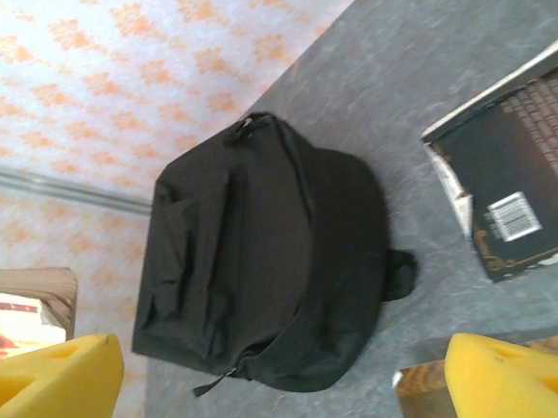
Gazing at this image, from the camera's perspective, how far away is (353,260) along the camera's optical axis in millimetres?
320

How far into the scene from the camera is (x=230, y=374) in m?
0.42

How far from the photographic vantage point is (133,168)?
32.90 inches

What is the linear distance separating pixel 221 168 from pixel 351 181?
193mm

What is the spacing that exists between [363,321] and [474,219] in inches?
5.13

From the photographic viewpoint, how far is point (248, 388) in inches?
19.59

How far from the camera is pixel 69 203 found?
875mm

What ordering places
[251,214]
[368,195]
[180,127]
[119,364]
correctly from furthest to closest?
[180,127] → [251,214] → [368,195] → [119,364]

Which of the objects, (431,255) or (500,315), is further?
(431,255)

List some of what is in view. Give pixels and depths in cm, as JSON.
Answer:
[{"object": "dark book", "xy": [519, 194], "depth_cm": 27.2}]

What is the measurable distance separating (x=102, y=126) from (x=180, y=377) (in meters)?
0.48

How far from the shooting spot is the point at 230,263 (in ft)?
1.44

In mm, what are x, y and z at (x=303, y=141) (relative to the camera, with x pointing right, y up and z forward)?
(23, 62, 349)

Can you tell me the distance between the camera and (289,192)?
13.68 inches

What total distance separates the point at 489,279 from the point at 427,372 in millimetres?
84

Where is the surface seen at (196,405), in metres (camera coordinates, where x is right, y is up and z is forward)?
(-0.132, -0.313, 0.596)

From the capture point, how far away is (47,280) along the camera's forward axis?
20.3cm

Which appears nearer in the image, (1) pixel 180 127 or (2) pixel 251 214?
(2) pixel 251 214
